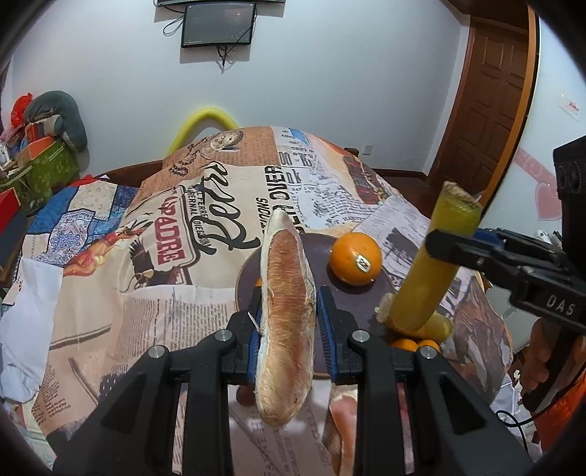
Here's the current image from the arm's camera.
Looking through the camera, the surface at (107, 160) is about 1065 mm away.
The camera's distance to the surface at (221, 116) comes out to 1197 mm.
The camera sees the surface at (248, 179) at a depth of 467 mm.
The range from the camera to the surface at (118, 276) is 232 mm.
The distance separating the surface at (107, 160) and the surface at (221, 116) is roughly 852 mm.
